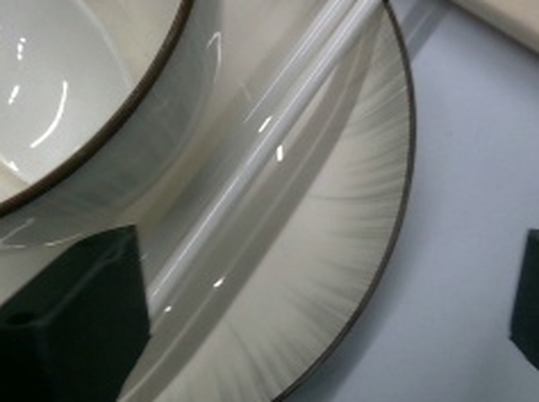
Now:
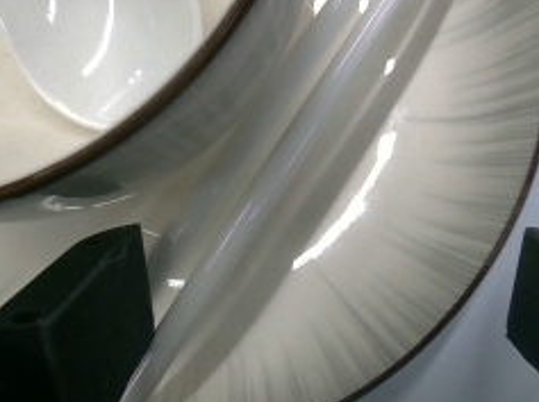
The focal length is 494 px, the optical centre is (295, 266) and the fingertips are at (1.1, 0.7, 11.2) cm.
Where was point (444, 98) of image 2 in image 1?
[341, 180]
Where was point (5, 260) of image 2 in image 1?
out of view
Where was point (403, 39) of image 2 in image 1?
[319, 129]
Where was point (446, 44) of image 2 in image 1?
[350, 135]
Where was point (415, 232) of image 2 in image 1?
[306, 291]
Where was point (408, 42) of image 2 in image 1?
[323, 131]
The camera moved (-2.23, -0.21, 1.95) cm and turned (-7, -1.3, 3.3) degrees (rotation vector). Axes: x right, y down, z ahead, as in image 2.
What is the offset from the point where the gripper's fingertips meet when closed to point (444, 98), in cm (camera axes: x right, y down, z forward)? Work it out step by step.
In image 1: (341, 180)
Lens distortion: small
With the camera's turn undone = (341, 180) rotated by (7, 1.3, -3.3) degrees = (347, 113)
Disparity in x = 347 - 444 = -97 px
Pixels from centre = 347 - 295 = 52 px
Depth = (focal length * move right - pixels from centre * move ahead) / disparity = (494 * (-2.23) - 52 * 1.95) / (-97) = (-1101.62 - 101.4) / (-97) = -1203.02 / (-97) = 12.4 cm
Right of the camera = (x - centre x) * depth / focal length = (444 - 295) * 12.4 / 494 = 3.7 cm
Down from the camera = (y - centre y) * depth / focal length = (98 - 266) * 12.4 / 494 = -4.2 cm
From the fingertips = (right, down, depth) - fingertips = (3.7, -4.2, 12.4) - (1.1, 0.7, 11.2) = (2.6, -4.9, 1.2) cm
Between the fingers? no
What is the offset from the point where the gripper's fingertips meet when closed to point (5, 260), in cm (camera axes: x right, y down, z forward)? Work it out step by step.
In image 1: out of view, so can't triangulate
Depth: about 13.1 cm
Right of the camera = (x - centre x) * depth / focal length = (5 - 295) * 13.1 / 494 = -7.7 cm
Down from the camera = (y - centre y) * depth / focal length = (260 - 266) * 13.1 / 494 = -0.2 cm
From the fingertips = (right, down, depth) - fingertips = (-7.7, -0.2, 13.1) - (1.1, 0.7, 11.2) = (-8.8, -0.9, 1.9) cm
Between the fingers? no
